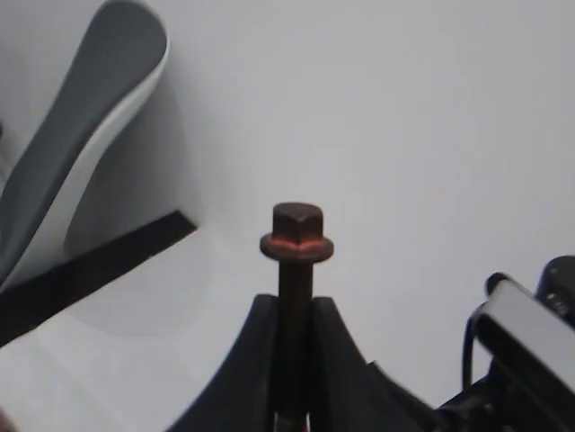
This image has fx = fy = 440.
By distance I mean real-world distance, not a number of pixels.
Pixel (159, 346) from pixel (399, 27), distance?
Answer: Around 16.4 inches.
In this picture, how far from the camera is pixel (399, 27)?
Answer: Around 17.4 inches.
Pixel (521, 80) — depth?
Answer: Around 16.2 inches.
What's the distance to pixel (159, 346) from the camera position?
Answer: Around 19.3 inches.
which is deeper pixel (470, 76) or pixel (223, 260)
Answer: Pixel (223, 260).
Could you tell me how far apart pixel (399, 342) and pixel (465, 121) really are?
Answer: Around 10.7 inches.
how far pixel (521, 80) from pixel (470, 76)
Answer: Around 1.7 inches.
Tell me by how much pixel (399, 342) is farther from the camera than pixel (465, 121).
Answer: Around 3.8 inches.
